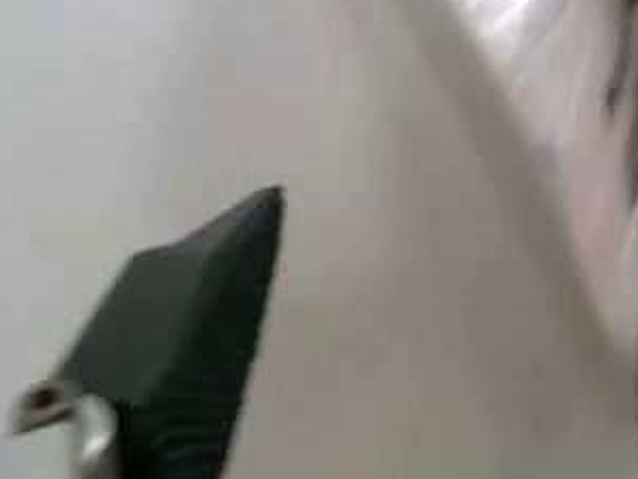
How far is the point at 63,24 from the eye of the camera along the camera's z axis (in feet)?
1.02

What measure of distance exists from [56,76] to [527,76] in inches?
7.95

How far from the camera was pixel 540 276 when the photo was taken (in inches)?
16.92

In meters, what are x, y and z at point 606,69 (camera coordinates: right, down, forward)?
(0.148, -0.066, 0.339)

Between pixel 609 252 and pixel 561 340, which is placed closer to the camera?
pixel 609 252

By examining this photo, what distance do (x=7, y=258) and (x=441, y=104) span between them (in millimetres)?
216

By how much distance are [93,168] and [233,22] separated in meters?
0.08

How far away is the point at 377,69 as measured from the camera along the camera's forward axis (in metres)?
0.36

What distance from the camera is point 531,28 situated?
0.992 feet

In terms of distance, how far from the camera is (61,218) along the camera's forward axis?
1.077 feet

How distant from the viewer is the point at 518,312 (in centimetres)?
42.9

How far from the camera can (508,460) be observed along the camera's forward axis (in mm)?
451

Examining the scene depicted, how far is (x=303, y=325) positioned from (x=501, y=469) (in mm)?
168

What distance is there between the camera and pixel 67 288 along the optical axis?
1.103 ft

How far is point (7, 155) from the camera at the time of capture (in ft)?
1.04

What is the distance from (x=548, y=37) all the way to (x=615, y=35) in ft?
0.22

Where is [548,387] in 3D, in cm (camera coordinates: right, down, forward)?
(15.5, 7.5, 45.2)

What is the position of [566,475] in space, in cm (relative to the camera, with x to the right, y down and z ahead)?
(17.6, 12.6, 47.5)

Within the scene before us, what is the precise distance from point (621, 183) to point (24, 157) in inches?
11.20
